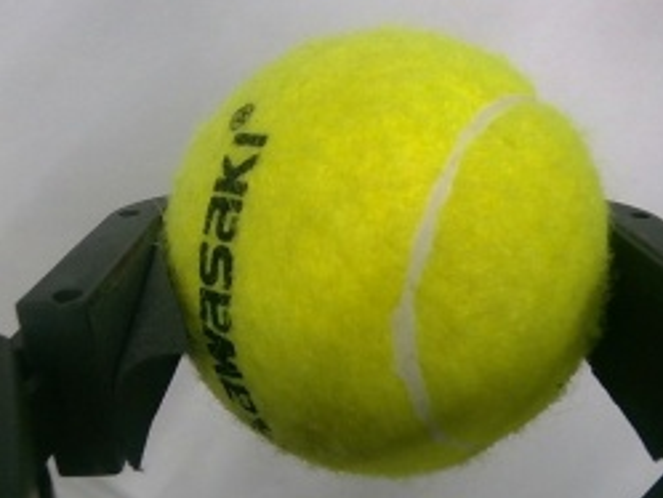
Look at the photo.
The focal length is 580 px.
Query: Estimate depth: the surface at (x=219, y=9). (in m) Digits only.
Result: 0.180
Query: The surface at (x=640, y=496) to the yellow tennis ball at pixel (x=387, y=246), how far? (in m) Digits only.
Result: 0.214
Query: How far does the yellow tennis ball at pixel (x=387, y=246) lie from the point of view of this shot? (in m) Digits only.
Result: 0.059
Query: dist the surface at (x=219, y=9) to the surface at (x=520, y=150)? (in m) Digits only.
Result: 0.143
Query: Need the closer of the surface at (x=358, y=302) and the surface at (x=640, y=496) to the camera.
Result: surface at (x=358, y=302)
Query: What distance separates the surface at (x=121, y=264) from the camera? (in m) Digits only.
Result: 0.079
Query: The surface at (x=123, y=78) is less than 0.14 meters from camera, true?
Result: no
Query: Quick one: depth of the surface at (x=520, y=150)? (in m) Digits only.
Result: 0.064
